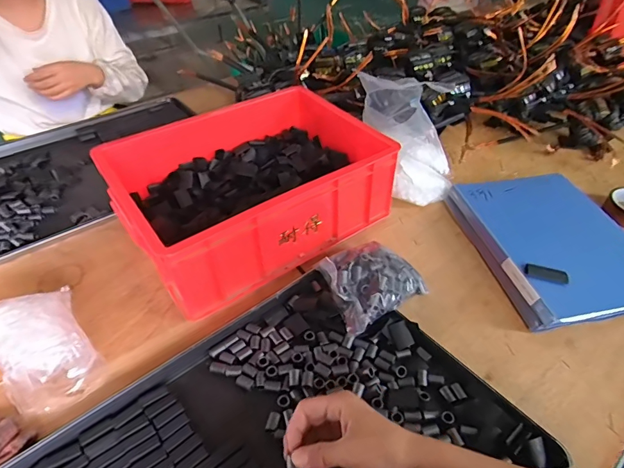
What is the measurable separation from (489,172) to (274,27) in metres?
1.941

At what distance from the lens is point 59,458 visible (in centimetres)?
45.7

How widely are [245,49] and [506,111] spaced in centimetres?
179.9

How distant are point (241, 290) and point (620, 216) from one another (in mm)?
678

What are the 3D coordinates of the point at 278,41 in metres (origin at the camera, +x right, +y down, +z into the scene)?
(-0.189, -1.103, 2.365)

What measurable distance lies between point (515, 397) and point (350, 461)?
25.5 centimetres

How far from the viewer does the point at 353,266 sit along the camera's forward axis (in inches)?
23.09

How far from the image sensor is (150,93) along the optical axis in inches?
99.87

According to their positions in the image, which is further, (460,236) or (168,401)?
(460,236)

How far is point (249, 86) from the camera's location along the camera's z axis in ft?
3.036

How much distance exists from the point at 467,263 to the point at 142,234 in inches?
19.16

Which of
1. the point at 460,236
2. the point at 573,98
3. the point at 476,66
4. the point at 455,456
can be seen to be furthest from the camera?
the point at 476,66

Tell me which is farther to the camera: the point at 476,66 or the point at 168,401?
the point at 476,66

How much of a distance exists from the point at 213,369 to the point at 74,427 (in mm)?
155

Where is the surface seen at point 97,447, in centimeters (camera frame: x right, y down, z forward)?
(-23.1, 23.0, 46.6)

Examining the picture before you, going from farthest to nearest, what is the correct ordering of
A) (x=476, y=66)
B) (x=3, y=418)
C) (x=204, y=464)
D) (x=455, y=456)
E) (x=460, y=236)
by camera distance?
1. (x=476, y=66)
2. (x=460, y=236)
3. (x=3, y=418)
4. (x=204, y=464)
5. (x=455, y=456)

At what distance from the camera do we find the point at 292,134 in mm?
820

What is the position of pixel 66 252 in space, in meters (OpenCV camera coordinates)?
(-0.400, 0.030, 0.704)

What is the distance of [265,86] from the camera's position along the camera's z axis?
0.930m

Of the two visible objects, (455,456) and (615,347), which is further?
(615,347)

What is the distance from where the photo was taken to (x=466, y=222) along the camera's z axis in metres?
0.714

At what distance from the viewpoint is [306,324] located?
571mm

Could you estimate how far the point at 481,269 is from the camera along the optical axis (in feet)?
2.141
